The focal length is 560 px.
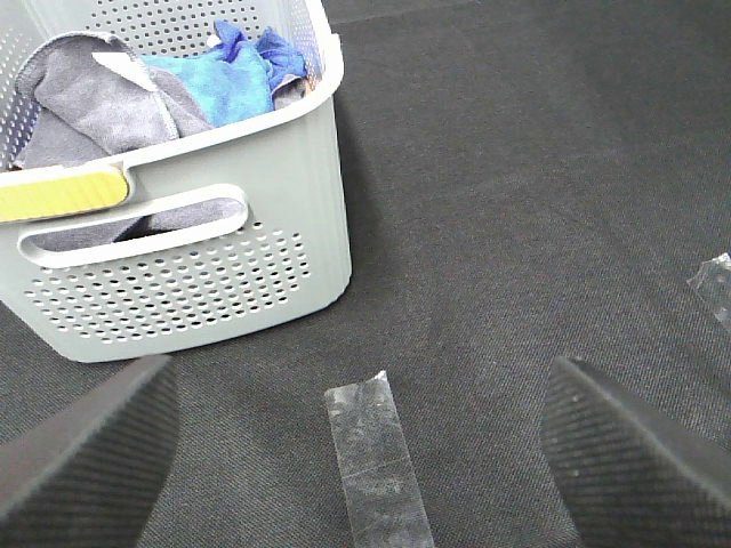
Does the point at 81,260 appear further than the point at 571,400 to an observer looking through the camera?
Yes

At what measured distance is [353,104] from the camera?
23.53 inches

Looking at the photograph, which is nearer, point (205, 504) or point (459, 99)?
point (205, 504)

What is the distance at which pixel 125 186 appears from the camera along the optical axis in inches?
10.58

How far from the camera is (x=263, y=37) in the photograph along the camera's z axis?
58.5 cm

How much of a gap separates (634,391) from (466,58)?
41.0 cm

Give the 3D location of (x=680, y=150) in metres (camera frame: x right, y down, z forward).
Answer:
(0.285, -0.089, 0.512)

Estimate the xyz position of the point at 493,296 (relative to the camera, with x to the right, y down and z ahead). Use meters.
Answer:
(0.099, 0.036, 0.425)

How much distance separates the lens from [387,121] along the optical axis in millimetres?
574

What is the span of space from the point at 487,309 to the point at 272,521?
0.666 ft

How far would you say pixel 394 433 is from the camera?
363mm

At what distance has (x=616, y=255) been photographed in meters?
0.441

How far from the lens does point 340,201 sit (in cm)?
36.8

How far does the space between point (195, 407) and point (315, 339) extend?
0.093 meters

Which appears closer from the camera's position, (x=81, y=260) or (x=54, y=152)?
(x=81, y=260)

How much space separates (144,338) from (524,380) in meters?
0.258

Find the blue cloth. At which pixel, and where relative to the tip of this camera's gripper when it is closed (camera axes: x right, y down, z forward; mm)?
[230,74], offset (-125, -196, 413)

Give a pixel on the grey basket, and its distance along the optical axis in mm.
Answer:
(230,263), 345 mm

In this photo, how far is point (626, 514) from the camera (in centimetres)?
9.0
